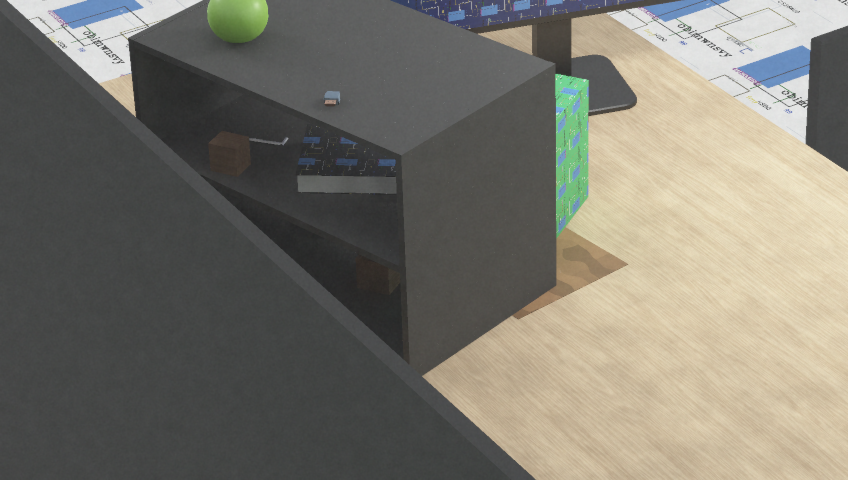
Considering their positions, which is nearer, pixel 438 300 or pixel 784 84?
pixel 438 300

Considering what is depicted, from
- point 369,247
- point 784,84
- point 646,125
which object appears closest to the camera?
point 369,247

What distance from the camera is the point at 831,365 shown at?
3.503 metres

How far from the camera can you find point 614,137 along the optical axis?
4.017 m

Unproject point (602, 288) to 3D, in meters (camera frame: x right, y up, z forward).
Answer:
(0.244, -0.066, 3.672)

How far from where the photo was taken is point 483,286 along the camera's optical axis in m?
3.546

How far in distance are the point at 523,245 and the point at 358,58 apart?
335mm

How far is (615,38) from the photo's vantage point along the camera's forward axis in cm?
428.1

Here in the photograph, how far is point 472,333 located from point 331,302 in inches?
28.18

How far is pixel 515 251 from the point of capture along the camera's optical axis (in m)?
3.575

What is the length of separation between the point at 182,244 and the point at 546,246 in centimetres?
64.8

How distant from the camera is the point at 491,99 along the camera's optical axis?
11.223 ft

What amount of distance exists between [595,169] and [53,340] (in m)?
0.835

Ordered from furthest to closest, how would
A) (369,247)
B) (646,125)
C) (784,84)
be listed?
(784,84) > (646,125) > (369,247)

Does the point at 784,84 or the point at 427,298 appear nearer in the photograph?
the point at 427,298

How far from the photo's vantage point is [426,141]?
333.9cm

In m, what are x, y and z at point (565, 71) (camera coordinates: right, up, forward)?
(0.218, 0.259, 4.126)

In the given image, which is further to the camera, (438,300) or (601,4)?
(601,4)

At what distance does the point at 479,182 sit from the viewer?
3457 millimetres

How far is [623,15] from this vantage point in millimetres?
6178

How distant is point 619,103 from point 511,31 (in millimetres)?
305

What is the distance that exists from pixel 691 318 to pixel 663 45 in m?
2.511

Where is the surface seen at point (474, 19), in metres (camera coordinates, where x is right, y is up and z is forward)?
(0.076, 0.330, 4.022)
